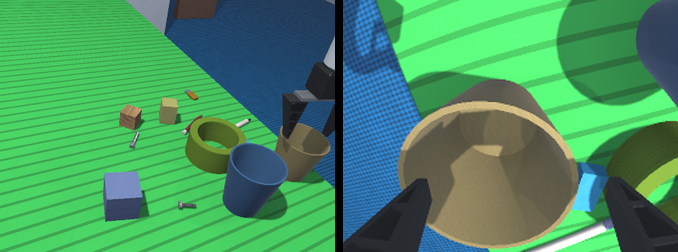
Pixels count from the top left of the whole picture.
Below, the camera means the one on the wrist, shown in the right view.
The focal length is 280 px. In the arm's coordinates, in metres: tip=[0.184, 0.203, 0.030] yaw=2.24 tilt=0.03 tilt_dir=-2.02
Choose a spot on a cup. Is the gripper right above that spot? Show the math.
Cup: at (492, 168)
Going straight down, the gripper lands at: (519, 104)
Gap right in the image ≈ -0.021 m
Gap up in the image ≈ -0.042 m
Image right, in the arm's axes = (cos(yaw), sin(yaw)) = (cos(2.24), sin(2.24)) = (-0.620, 0.784)
Image up, in the arm's axes = (-sin(yaw), cos(yaw)) = (-0.784, -0.620)
Move = gap right × image right + gap up × image up = -0.021 × (-0.620, 0.784) + (-0.042) × (-0.784, -0.620) = (0.046, 0.010) m
Goal = tip + move = (0.184, 0.203) + (0.046, 0.010) = (0.230, 0.213) m
Length of the move = √(0.046² + 0.010²) = 0.047 m
Lined up (within 0.02 m)? 0.047 ≥ 0.02, so no
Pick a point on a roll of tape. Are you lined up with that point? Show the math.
Roll of tape: at (669, 158)
Going straight down, the gripper lands at: (519, 104)
Gap right in the image ≈ 0.096 m
Gap up in the image ≈ -0.019 m
Image right, in the arm's axes = (cos(yaw), sin(yaw)) = (cos(2.24), sin(2.24)) = (-0.620, 0.784)
Image up, in the arm's axes = (-sin(yaw), cos(yaw)) = (-0.784, -0.620)
Move = gap right × image right + gap up × image up = 0.096 × (-0.620, 0.784) + (-0.019) × (-0.784, -0.620) = (-0.045, 0.087) m
Goal = tip + move = (0.184, 0.203) + (-0.045, 0.087) = (0.139, 0.290) m
Length of the move = √((-0.045)² + 0.087²) = 0.098 m
Lined up (within 0.02 m)? 0.098 ≥ 0.02, so no
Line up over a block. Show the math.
Block: at (590, 186)
Going straight down, the gripper lands at: (519, 104)
Gap right in the image ≈ 0.053 m
Gap up in the image ≈ -0.060 m
Image right, in the arm's axes = (cos(yaw), sin(yaw)) = (cos(2.24), sin(2.24)) = (-0.620, 0.784)
Image up, in the arm's axes = (-sin(yaw), cos(yaw)) = (-0.784, -0.620)
Move = gap right × image right + gap up × image up = 0.053 × (-0.620, 0.784) + (-0.060) × (-0.784, -0.620) = (0.014, 0.079) m
Goal = tip + move = (0.184, 0.203) + (0.014, 0.079) = (0.198, 0.282) m
Length of the move = √(0.014² + 0.079²) = 0.080 m
Lined up before the move (within 0.02 m)? 0.080 ≥ 0.02, so no
